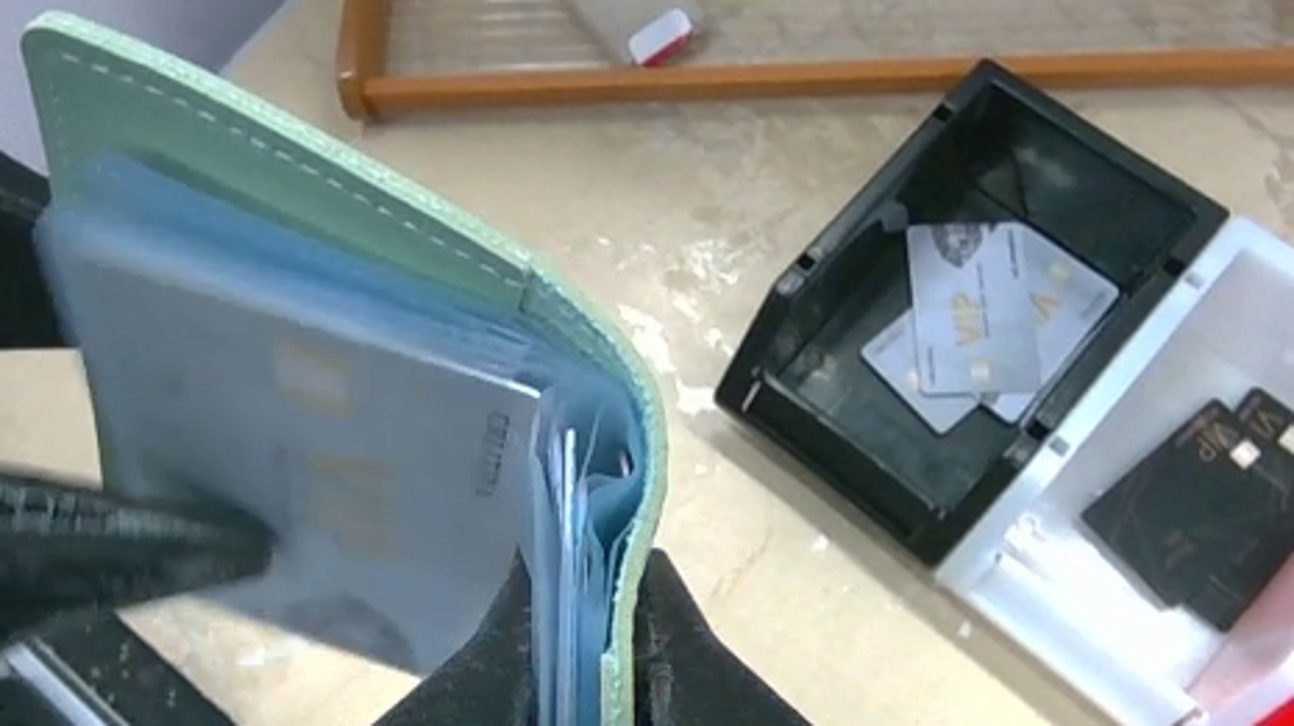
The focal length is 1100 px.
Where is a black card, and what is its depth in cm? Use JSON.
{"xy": [1184, 513], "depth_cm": 46.9}
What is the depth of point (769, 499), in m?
0.497
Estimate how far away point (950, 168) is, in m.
0.495
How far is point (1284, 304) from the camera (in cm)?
43.4
